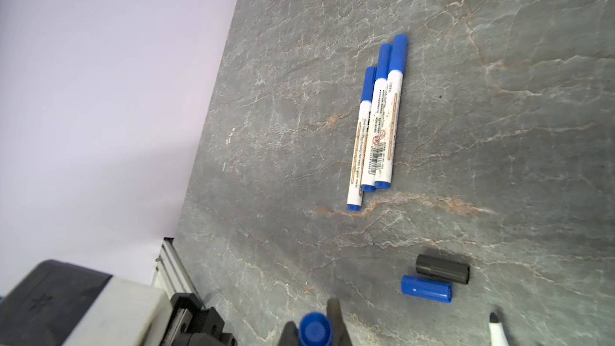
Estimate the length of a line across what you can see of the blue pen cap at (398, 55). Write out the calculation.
Real size ≈ 3.3 cm
Endpoints: (396, 70), (401, 34)
Size in pixels = √((401 - 396)² + (70 - 34)²) = 36 px
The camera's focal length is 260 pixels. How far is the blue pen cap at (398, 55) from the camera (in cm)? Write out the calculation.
Distance = focal length · real size / size in pixels = 260 · 3.3 / 36 = 23.8 cm
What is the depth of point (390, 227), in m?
0.228
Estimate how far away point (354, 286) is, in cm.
24.5
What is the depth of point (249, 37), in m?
0.499
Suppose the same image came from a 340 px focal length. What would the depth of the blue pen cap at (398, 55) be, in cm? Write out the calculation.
Distance = focal length · real size / size in pixels = 340 · 3.3 / 36 = 31.2 cm
